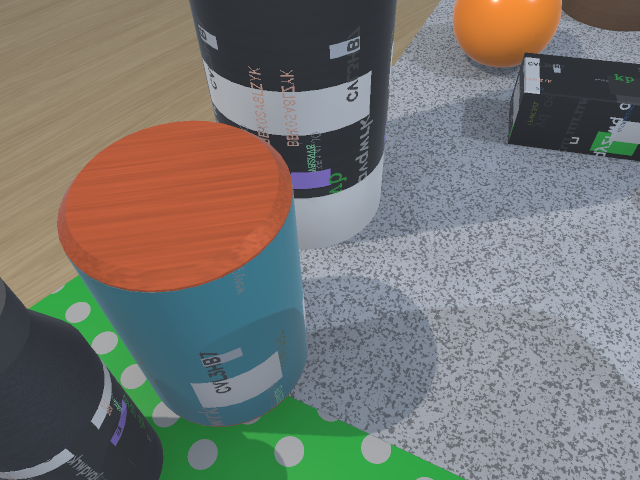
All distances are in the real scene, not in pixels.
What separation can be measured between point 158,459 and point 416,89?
0.295 meters

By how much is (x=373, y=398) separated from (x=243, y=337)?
85 mm

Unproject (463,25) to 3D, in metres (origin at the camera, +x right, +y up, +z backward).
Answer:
(0.101, 0.152, -0.367)

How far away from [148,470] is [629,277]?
24.6 cm

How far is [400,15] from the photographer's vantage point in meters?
2.360

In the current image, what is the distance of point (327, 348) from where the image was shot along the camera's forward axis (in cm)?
24.7

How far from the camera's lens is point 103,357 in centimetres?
24.8

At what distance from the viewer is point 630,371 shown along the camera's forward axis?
0.235 metres

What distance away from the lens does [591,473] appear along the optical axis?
0.682ft

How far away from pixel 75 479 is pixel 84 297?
125mm

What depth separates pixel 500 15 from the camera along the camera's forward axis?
0.346 metres

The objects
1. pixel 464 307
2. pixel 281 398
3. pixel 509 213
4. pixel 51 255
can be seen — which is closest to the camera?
pixel 281 398

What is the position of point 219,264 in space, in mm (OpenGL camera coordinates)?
(-28, -7, -145)

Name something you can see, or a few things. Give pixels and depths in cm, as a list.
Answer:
- can (195, 265): 14.3 cm

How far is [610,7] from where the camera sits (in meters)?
0.413

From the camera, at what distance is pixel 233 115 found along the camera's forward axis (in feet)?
0.756

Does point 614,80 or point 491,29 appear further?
point 491,29

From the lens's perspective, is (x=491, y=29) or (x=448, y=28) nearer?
(x=491, y=29)
